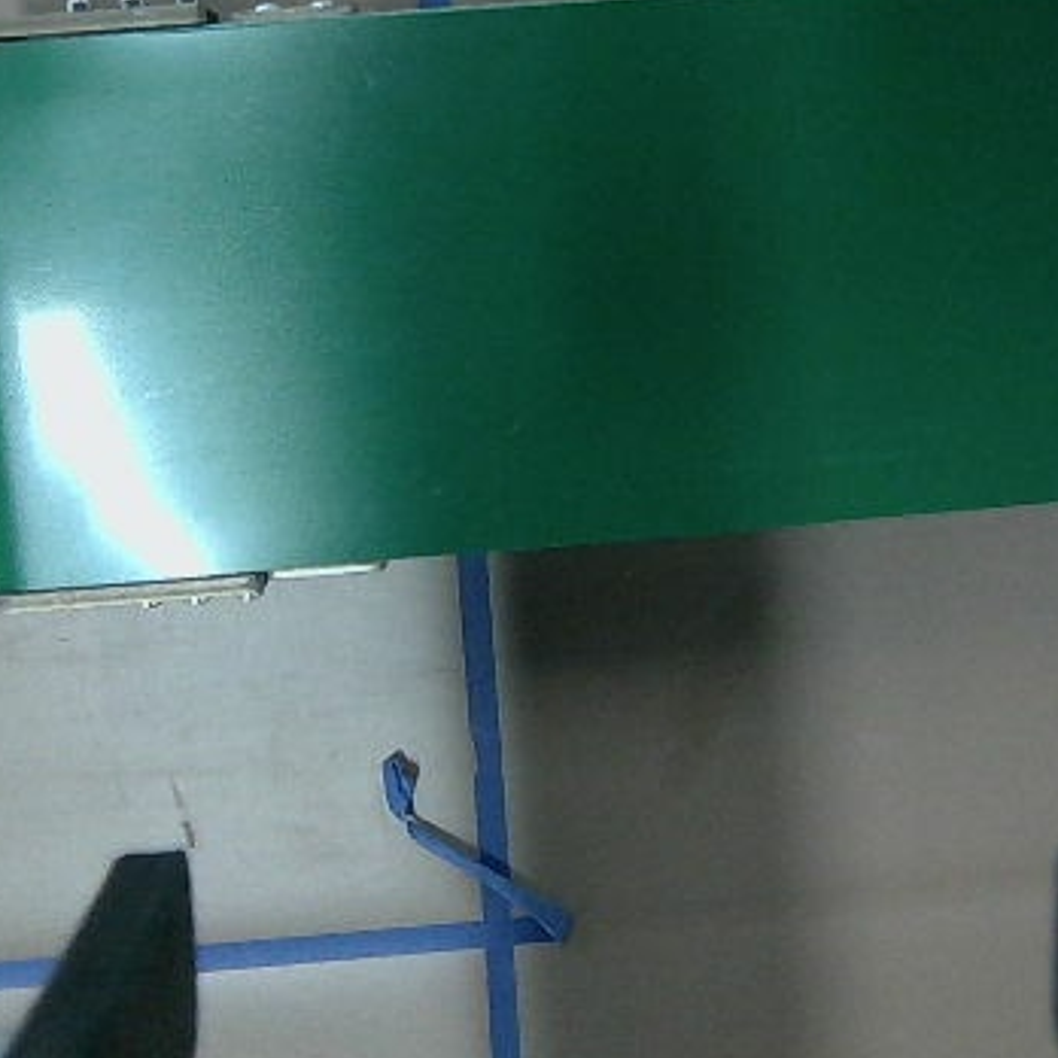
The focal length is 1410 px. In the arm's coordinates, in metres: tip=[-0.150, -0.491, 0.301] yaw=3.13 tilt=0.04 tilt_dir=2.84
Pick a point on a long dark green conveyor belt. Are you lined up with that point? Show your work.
Long dark green conveyor belt: pixel (700, 262)
Where the gripper would land: (531, 469)
Offset right in the picture: about 0.047 m
Offset up in the picture: about 0.056 m
Picture right, in the arm's axes = (cos(yaw), sin(yaw)) = (cos(3.13), sin(3.13)) = (-1.000, 0.012)
Picture up, in the arm's axes = (-sin(yaw), cos(yaw)) = (-0.012, -1.000)
Move = offset right * picture right + offset up * picture up = 0.047 * (-1.000, 0.012) + 0.056 * (-0.012, -1.000) = (-0.048, -0.055) m
Goal = tip + move = (-0.150, -0.491) + (-0.048, -0.055) = (-0.198, -0.546) m
Length of the move = sqrt((-0.048)^2 + (-0.055)^2) = 0.073 m
Lined up (within 0.02 m)? 0.073 >= 0.02, so no
